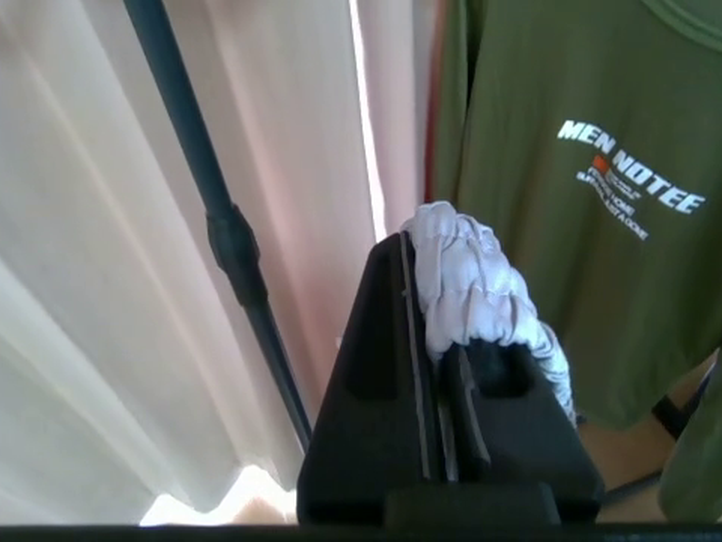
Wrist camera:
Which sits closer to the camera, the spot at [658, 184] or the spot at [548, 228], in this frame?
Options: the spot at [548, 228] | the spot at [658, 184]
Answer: the spot at [658, 184]
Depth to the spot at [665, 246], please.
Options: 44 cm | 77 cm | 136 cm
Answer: 44 cm
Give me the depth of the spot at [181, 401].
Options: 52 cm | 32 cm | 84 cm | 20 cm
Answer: 84 cm
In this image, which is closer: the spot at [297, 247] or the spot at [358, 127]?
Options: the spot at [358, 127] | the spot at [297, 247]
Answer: the spot at [358, 127]
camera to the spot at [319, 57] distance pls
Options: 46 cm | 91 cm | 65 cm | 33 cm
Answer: 46 cm
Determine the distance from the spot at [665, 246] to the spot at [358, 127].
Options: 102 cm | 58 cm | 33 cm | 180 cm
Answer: 33 cm
